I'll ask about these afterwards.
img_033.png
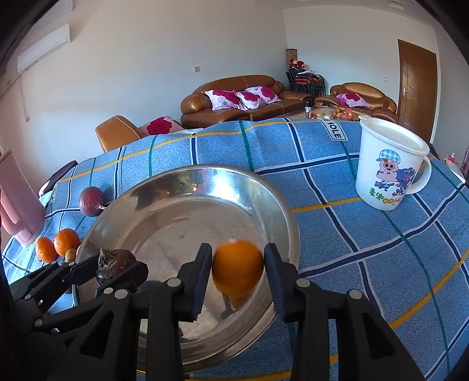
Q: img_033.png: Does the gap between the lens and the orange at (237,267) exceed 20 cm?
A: no
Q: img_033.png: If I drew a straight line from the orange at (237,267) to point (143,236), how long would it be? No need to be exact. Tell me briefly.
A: Around 15 cm, point to point.
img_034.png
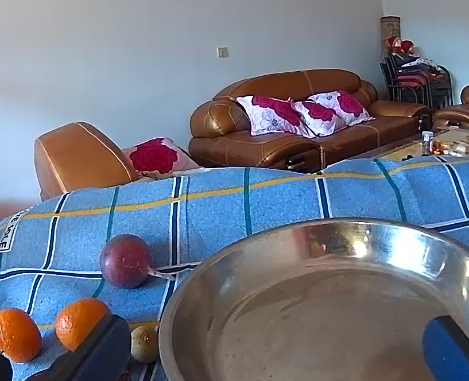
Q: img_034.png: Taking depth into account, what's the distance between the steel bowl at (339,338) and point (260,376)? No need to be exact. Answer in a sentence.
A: They're about 6 cm apart.
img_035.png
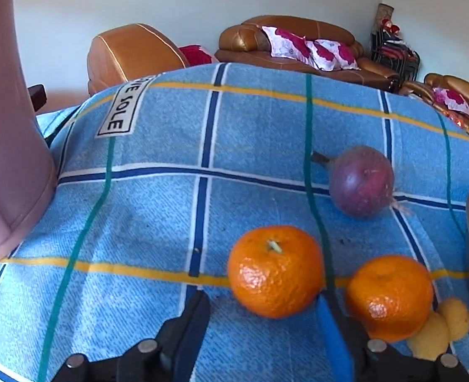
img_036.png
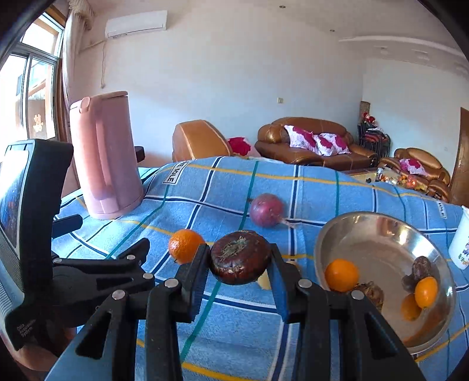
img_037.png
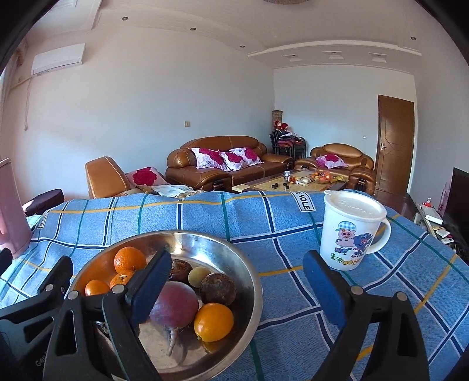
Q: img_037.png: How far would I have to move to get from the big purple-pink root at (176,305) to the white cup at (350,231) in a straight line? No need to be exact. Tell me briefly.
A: approx 21 cm
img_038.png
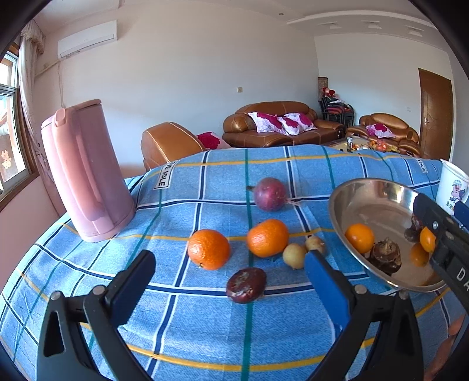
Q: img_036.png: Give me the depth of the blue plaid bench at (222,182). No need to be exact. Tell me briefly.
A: 33 cm, roughly.
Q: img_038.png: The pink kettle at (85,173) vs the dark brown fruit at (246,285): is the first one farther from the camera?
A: yes
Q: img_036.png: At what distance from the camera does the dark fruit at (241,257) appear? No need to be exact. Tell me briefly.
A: Close to 10 cm.
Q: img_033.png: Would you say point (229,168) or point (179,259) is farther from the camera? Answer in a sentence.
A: The farther one is point (229,168).
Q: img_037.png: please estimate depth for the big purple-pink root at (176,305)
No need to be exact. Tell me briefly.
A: Looks like 13 cm.
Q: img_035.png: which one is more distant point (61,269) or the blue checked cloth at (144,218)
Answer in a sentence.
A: The more distant is the blue checked cloth at (144,218).
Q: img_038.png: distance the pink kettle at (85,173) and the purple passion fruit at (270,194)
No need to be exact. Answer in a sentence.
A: I get 25 cm.
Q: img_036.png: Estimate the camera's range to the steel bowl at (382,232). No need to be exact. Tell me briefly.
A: Around 22 cm.
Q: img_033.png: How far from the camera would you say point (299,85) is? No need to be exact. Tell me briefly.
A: 294 cm from the camera.
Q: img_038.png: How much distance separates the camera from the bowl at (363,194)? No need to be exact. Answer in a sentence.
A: It's 24 cm away.
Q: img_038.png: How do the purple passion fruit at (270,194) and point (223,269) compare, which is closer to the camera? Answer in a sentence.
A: That's point (223,269).
